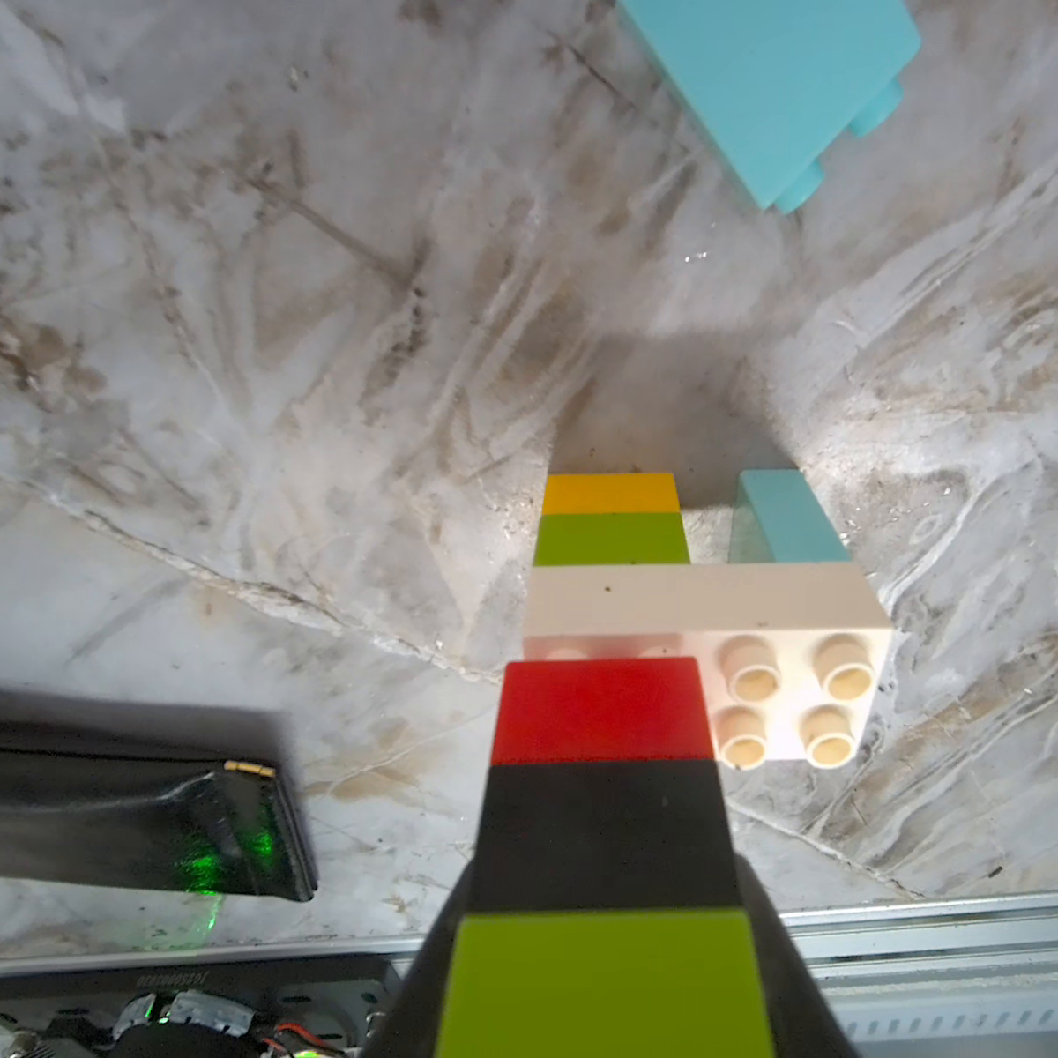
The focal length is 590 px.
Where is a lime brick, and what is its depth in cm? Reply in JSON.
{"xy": [523, 975], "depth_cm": 5.9}
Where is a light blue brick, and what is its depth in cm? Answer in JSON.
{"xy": [781, 71], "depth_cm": 9.8}
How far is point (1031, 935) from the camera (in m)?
0.268
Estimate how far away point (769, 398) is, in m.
0.142
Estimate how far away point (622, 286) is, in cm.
13.0
